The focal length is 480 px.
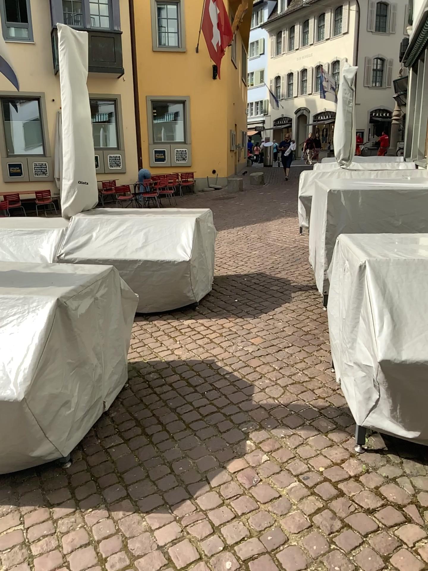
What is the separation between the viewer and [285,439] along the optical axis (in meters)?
2.40

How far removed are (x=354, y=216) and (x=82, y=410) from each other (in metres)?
2.65

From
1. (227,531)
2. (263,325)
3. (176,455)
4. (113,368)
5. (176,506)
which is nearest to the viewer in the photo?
(227,531)

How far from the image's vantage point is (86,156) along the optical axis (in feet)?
15.0

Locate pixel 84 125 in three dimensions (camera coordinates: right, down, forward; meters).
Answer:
(-1.22, -1.46, 4.51)

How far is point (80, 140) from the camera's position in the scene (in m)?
4.52

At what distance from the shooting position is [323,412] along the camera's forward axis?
261 cm

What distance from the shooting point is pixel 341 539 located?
1782 millimetres

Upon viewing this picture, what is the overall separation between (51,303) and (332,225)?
259cm

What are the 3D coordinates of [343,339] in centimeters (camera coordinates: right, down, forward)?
(67, 31, 244)

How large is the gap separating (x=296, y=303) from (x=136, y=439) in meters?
2.29

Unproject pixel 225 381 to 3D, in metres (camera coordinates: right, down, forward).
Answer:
(0.08, 0.66, 3.09)

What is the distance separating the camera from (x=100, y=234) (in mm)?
4453

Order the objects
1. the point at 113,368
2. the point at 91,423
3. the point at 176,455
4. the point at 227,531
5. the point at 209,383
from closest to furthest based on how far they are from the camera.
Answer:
1. the point at 227,531
2. the point at 176,455
3. the point at 91,423
4. the point at 113,368
5. the point at 209,383

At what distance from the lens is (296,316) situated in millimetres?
4070

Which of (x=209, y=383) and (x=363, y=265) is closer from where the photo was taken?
(x=363, y=265)

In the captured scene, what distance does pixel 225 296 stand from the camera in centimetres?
475

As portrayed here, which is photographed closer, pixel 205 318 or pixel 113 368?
pixel 113 368

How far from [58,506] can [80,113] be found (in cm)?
353

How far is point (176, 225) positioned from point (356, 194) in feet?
5.24

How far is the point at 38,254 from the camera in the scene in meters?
4.47

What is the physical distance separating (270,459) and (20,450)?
1155 mm

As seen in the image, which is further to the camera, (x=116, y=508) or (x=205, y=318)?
(x=205, y=318)
